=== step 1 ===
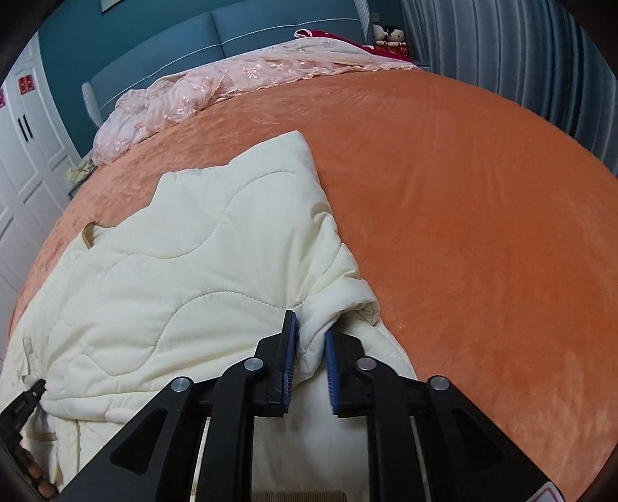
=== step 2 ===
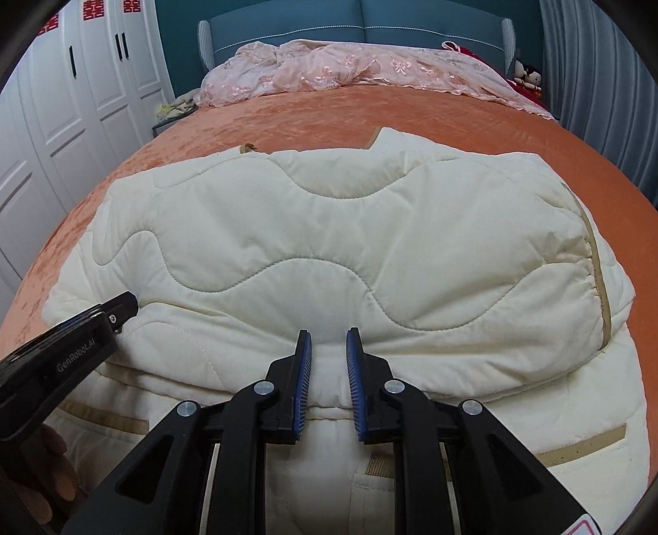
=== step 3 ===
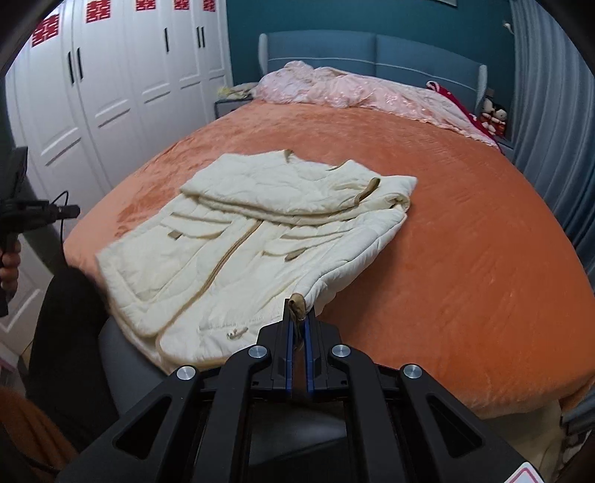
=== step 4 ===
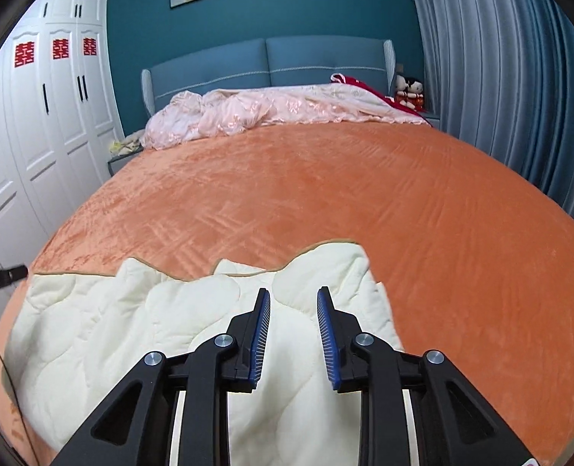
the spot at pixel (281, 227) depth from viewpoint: 0.407 m.
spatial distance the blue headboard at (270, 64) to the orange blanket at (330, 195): 1.431 m.
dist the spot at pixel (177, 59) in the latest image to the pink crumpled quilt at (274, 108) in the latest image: 0.985 m.
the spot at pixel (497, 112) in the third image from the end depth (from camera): 0.558 m.
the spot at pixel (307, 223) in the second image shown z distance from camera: 0.124 m.
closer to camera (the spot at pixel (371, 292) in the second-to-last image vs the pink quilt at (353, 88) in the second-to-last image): The spot at pixel (371, 292) in the second-to-last image.
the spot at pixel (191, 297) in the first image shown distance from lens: 0.125 m.
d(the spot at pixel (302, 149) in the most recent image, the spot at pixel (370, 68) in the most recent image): 1.247 m.
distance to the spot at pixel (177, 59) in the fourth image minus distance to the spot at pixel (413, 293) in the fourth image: 1.003 m.
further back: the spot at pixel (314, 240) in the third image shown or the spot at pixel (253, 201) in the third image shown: The spot at pixel (253, 201) in the third image shown.
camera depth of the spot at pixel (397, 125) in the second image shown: 0.381 m.
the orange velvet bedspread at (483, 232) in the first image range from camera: 0.160 m.
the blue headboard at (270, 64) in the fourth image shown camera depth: 1.354 m.
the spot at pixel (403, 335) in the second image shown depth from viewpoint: 0.103 m.
